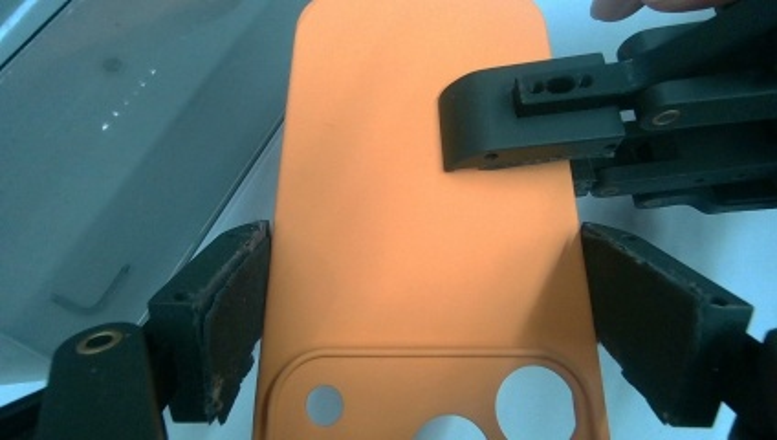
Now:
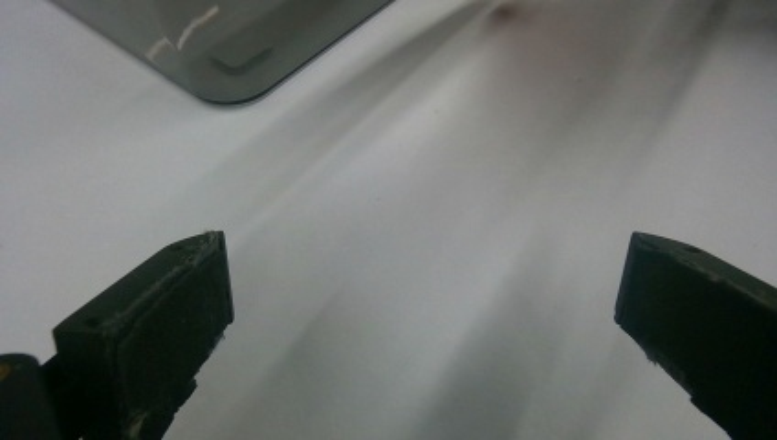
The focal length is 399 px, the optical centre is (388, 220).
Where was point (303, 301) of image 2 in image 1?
out of view
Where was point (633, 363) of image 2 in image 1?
out of view
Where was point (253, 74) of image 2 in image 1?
[112, 309]
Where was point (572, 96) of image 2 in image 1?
hidden
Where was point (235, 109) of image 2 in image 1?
hidden
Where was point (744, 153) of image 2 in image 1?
hidden
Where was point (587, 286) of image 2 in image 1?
out of view
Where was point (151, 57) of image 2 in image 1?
out of view
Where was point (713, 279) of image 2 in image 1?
on the gripper
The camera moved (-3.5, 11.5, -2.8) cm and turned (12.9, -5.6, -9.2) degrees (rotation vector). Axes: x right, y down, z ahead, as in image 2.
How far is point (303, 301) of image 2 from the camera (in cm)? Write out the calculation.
Same point in image 1: out of view, so can't triangulate
Depth by eye ≈ 12.7 cm
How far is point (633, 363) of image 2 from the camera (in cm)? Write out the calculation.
Same point in image 1: out of view, so can't triangulate
Depth by eye ≈ 12.2 cm
